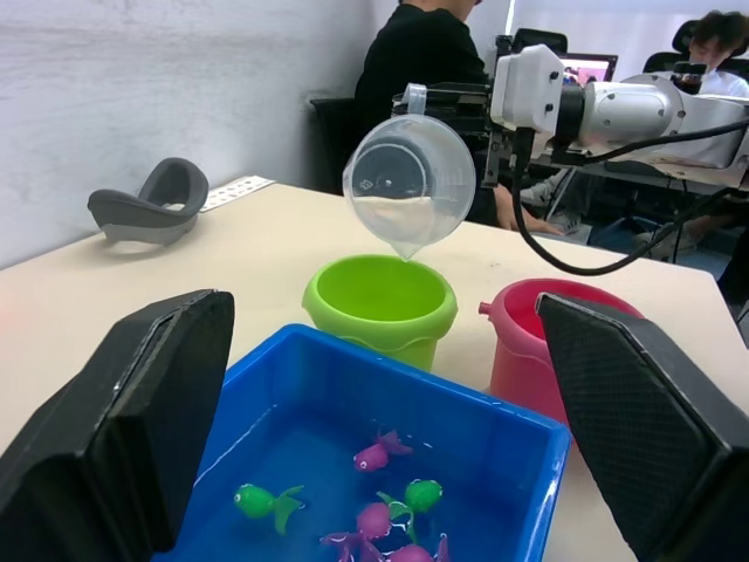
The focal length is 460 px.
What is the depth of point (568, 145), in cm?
35.4
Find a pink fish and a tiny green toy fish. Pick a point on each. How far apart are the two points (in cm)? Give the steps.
Pink fish: pixel (372, 459), depth ≈ 30.1 cm
Tiny green toy fish: pixel (423, 492), depth ≈ 27.6 cm
Difference across the image ≈ 3.2 cm
Depth difference = 30.1 − 27.6 = 2.5 cm
Distance = √(difference across the image² + depth difference²) = √(3.2² + 2.5²) = 4.1 cm
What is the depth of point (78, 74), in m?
0.594
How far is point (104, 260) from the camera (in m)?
0.605
